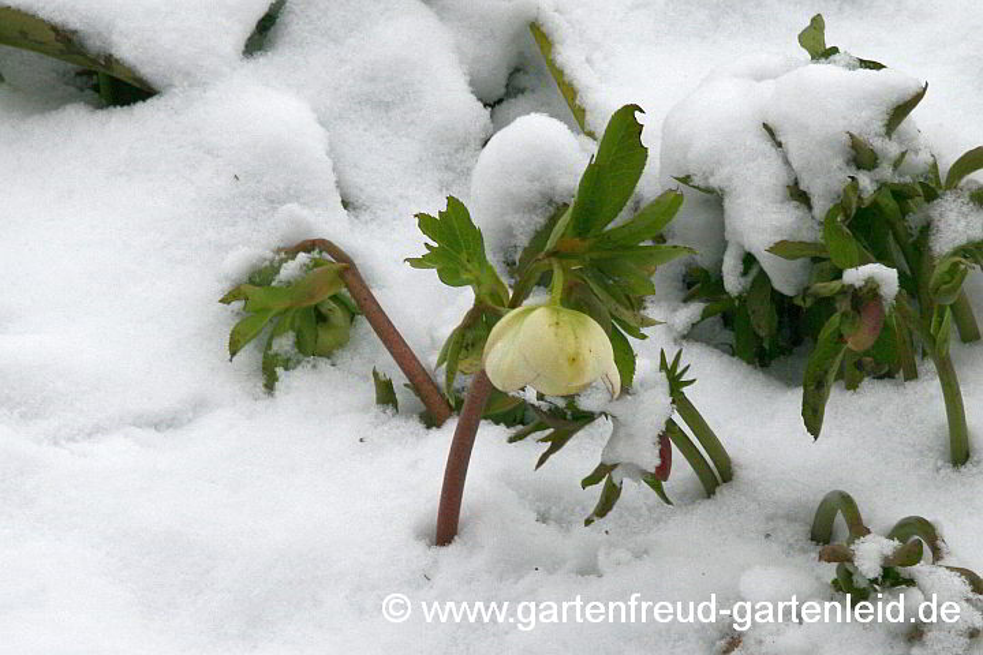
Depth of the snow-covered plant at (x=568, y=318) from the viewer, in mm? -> 668 mm
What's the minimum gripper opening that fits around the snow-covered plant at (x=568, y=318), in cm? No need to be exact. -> 13 cm
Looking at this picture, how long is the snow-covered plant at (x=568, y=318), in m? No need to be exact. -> 0.20 m
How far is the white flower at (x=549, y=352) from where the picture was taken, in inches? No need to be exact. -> 26 in
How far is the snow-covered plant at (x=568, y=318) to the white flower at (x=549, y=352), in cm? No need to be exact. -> 2 cm
